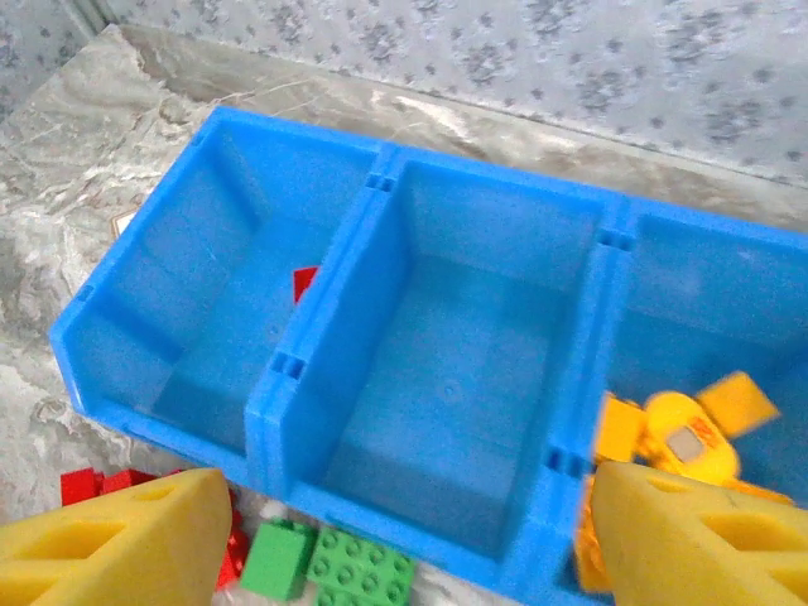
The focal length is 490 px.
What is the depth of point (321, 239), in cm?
44.4
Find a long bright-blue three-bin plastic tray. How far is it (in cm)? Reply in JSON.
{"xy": [417, 404], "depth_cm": 36.7}
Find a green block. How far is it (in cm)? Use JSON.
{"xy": [282, 548], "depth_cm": 30.3}
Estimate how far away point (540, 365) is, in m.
0.371
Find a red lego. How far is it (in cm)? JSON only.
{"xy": [82, 482], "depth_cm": 33.3}
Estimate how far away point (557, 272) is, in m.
0.380
